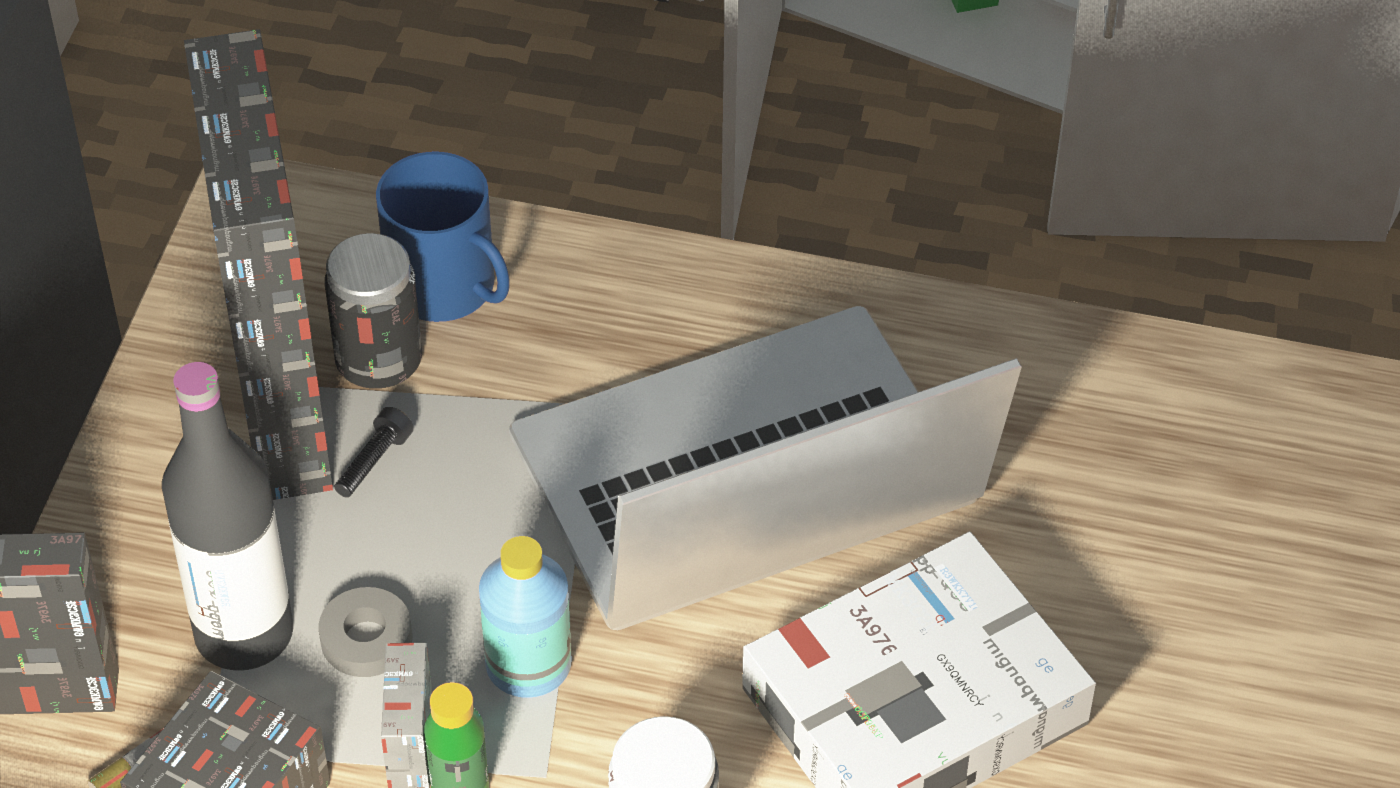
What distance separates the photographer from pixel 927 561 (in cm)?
232.2

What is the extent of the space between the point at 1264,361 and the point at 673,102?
121.5 centimetres

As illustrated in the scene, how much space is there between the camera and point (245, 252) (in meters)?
2.200

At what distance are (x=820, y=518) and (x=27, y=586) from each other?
1.930 ft

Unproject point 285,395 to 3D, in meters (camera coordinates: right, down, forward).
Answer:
(-0.314, 0.001, 2.331)

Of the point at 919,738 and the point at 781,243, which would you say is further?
the point at 781,243

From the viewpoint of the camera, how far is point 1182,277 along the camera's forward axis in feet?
11.226

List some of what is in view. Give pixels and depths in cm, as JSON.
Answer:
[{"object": "box", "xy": [919, 678], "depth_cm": 225.6}, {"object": "bottle", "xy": [525, 620], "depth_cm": 223.5}]

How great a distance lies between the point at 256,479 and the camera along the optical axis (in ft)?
7.183

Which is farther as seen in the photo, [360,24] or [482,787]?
[360,24]

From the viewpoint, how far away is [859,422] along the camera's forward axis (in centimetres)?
222.1

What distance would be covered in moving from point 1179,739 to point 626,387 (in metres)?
0.528

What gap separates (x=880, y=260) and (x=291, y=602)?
1228 mm

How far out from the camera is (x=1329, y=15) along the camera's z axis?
3186 millimetres

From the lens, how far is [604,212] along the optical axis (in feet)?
11.412

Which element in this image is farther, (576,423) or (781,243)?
(781,243)

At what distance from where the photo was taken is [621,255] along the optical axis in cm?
259.1

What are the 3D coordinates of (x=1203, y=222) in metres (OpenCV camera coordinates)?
(0.561, -0.191, 3.436)
